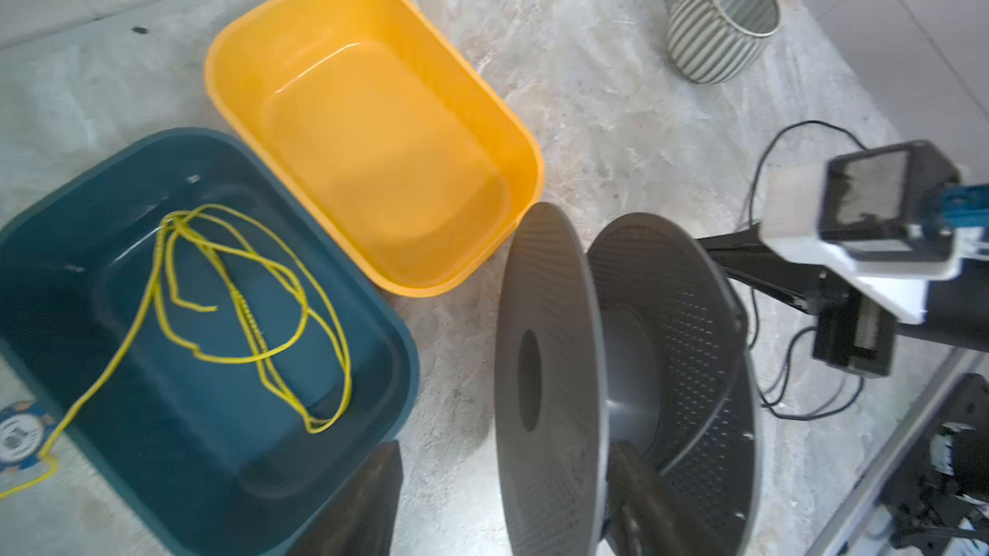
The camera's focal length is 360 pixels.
### If this image were split down the middle into two tiles, which tile would lack the striped mug at <724, 17>, right or left?
Left.

### If only the left half of the picture were kept, would the striped mug at <724, 17> be cropped out?
Yes.

